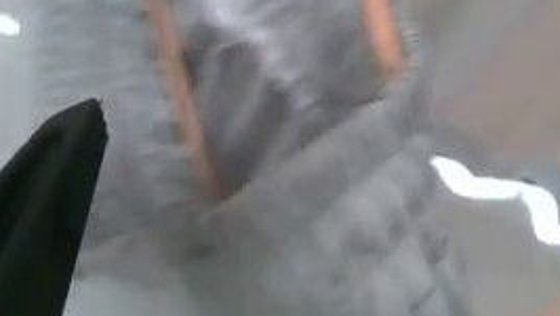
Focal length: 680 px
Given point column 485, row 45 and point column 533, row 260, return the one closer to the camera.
Point column 485, row 45
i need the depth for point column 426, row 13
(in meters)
Approx. 1.12 meters
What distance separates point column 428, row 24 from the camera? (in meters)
Approx. 1.14 meters
